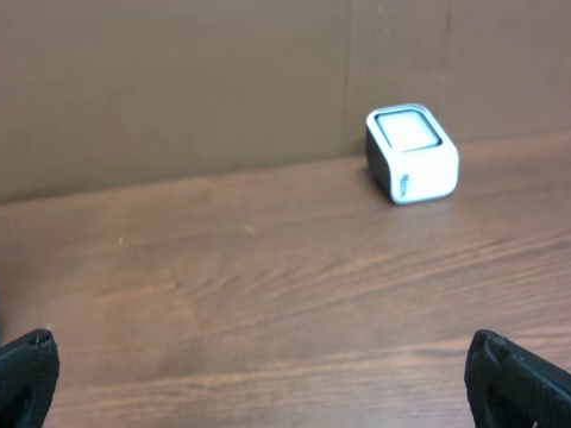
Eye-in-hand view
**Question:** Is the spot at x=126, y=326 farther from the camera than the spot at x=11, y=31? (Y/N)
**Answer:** N

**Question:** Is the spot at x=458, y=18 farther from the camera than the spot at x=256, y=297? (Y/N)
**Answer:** Y

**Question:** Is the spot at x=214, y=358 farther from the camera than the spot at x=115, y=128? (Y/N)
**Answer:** N

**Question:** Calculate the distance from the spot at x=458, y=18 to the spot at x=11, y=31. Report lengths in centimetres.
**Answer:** 63.4

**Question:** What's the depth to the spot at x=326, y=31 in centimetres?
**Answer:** 55.6

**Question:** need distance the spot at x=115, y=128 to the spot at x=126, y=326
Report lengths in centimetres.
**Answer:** 35.4

